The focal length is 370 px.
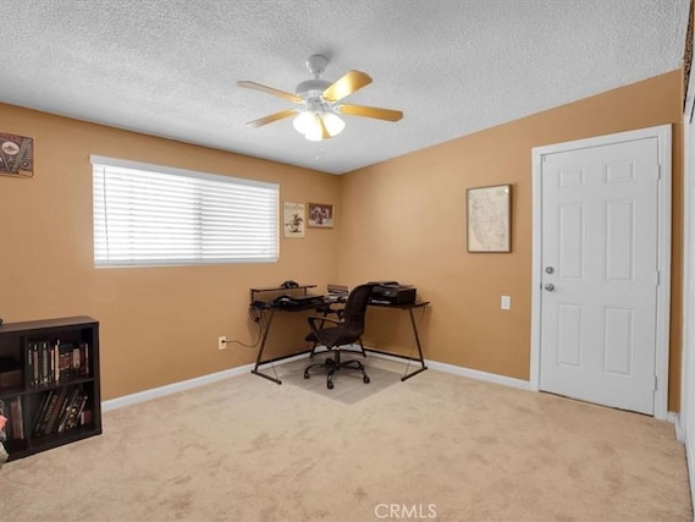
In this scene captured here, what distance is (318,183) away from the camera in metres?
4.62

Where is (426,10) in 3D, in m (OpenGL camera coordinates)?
(0.38, 1.20, -1.79)

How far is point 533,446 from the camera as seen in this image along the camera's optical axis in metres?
2.38

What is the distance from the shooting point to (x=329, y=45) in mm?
1998

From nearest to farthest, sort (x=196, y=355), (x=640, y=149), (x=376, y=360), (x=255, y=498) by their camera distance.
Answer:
(x=255, y=498), (x=640, y=149), (x=196, y=355), (x=376, y=360)

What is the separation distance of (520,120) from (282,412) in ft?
10.5

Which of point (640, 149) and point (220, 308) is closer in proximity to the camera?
point (640, 149)

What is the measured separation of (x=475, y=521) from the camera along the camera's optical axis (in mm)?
1728

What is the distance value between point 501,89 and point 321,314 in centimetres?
294

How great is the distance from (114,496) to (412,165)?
147 inches

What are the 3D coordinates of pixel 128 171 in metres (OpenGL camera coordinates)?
(-1.82, 0.74, -3.02)

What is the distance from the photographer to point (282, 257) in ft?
13.8

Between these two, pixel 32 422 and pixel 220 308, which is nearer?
pixel 32 422

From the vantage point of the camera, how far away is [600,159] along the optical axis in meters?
2.97

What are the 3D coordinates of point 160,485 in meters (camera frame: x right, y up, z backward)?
(-1.00, -1.20, -1.94)

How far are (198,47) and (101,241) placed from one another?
5.82ft

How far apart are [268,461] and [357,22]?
2.45m

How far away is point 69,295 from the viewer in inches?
106

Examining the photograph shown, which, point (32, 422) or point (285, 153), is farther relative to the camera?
point (285, 153)

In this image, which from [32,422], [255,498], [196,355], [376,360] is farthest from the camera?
[376,360]

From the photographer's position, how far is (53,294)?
2609 millimetres

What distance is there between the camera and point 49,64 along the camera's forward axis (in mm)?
2001

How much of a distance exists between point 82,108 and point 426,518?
329 cm
